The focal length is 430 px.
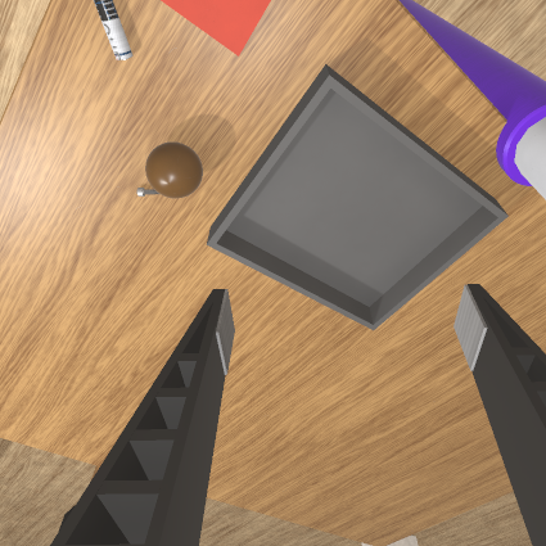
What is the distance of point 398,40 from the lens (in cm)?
36.6

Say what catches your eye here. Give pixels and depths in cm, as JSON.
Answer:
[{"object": "ball", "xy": [174, 170], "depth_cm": 39.7}, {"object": "tray", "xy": [352, 207], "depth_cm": 47.3}, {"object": "battery", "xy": [112, 23], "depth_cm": 35.5}, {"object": "bolt", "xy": [144, 192], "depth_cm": 46.2}]

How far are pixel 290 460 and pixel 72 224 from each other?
60.5cm

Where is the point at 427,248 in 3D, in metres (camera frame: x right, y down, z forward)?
(0.188, -0.030, 0.507)

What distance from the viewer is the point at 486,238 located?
499mm

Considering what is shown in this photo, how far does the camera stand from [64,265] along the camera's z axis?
0.537 meters

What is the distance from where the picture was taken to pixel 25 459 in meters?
2.300

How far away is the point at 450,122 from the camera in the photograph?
411mm

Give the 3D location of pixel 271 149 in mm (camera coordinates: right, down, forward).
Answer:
(0, -118, 409)

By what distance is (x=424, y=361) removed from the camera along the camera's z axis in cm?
64.9

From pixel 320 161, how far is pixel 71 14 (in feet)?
0.817

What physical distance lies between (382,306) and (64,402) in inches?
20.93

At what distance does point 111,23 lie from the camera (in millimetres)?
355

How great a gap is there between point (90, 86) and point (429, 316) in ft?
1.595

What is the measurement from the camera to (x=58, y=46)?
0.380 meters
